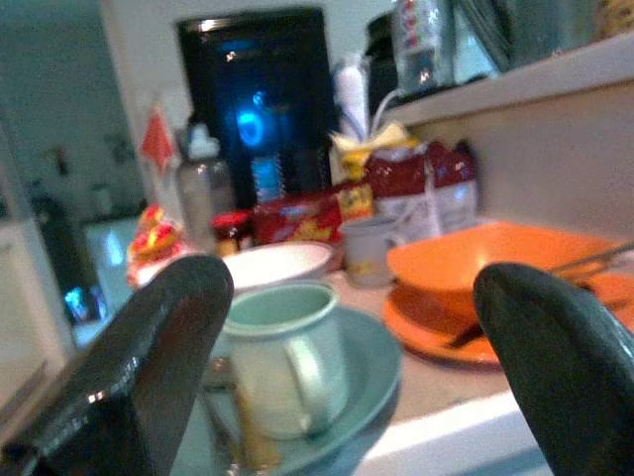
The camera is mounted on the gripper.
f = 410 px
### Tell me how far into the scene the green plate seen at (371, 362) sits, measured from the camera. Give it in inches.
11.8 inches

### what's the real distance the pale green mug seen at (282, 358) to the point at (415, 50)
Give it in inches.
29.1 inches

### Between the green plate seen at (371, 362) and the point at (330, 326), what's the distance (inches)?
2.5 inches

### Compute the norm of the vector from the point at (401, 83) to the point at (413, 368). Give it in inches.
27.6 inches

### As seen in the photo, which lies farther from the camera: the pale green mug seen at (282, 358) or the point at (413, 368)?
the point at (413, 368)

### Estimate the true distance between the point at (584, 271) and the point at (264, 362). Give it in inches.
11.0 inches

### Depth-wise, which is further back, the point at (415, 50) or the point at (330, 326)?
the point at (415, 50)

